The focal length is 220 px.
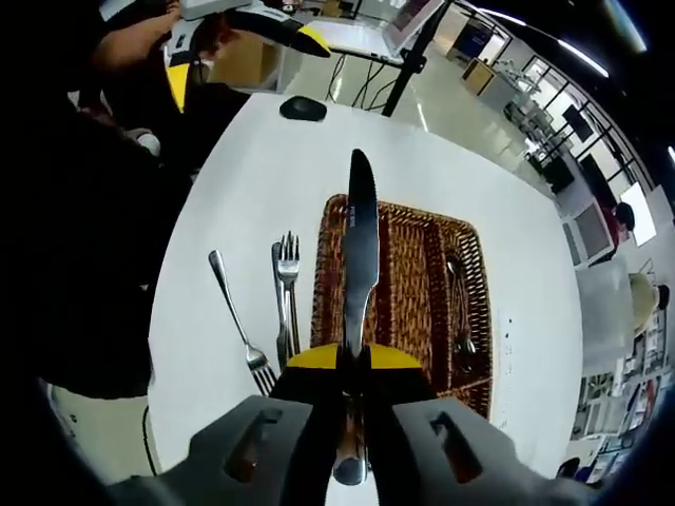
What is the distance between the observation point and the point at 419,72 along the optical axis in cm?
49.4

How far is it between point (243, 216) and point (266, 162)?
4.33 inches

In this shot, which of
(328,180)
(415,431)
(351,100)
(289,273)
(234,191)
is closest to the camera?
(415,431)

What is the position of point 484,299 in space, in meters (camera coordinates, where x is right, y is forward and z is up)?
(0.212, 0.295, -0.085)

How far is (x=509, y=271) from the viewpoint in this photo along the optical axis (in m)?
0.40

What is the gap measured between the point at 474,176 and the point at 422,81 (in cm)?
354.8

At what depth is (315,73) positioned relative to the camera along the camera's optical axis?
6.622 ft

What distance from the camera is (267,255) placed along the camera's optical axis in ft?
0.92

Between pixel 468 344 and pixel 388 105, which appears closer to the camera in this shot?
pixel 468 344

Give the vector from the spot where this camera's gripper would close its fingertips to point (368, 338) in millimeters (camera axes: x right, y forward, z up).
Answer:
(14, 141, -65)

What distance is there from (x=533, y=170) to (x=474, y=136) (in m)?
1.80

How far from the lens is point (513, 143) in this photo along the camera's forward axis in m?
3.04

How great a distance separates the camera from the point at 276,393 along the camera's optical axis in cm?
6.5

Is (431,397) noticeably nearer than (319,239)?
Yes

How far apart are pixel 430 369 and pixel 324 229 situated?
0.24 metres

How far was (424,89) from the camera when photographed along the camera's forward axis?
2678 mm

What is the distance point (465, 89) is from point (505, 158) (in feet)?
7.51

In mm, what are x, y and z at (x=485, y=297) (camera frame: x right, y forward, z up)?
(212, 293, -81)

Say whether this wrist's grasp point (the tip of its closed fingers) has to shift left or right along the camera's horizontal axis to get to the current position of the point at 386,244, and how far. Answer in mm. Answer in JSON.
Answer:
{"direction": "right", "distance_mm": 38}

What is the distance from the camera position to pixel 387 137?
45.2cm

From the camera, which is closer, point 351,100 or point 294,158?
point 294,158

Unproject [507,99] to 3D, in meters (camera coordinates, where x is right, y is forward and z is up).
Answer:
(3.451, 3.106, 3.183)

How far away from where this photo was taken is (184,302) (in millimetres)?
224

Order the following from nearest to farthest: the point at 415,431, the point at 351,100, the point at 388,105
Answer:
the point at 415,431, the point at 388,105, the point at 351,100

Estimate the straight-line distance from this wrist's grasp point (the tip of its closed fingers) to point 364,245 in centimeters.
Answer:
5.6

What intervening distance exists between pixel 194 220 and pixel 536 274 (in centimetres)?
75.0

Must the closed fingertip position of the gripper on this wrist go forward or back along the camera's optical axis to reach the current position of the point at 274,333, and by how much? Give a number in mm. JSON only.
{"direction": "forward", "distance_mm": 118}
